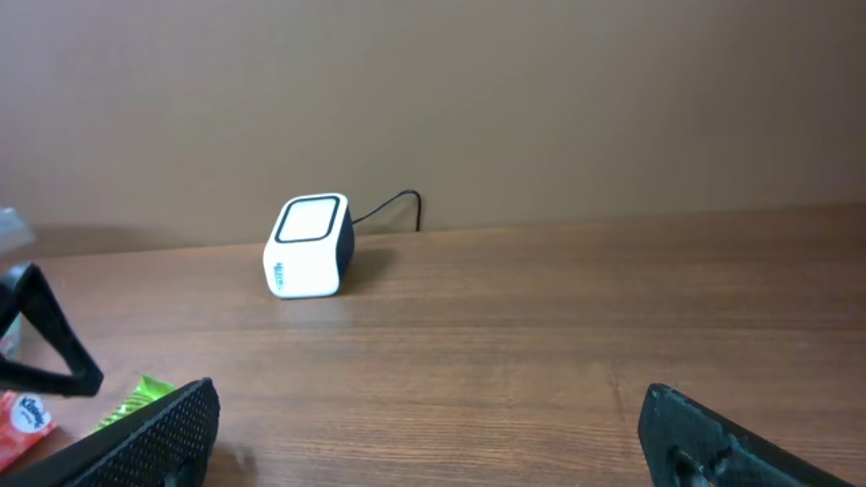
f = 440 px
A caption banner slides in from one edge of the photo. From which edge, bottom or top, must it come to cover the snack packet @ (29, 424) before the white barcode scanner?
Bottom
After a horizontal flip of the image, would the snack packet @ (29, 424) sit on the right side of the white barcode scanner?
Yes
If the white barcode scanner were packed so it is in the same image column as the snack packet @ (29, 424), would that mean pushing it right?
No
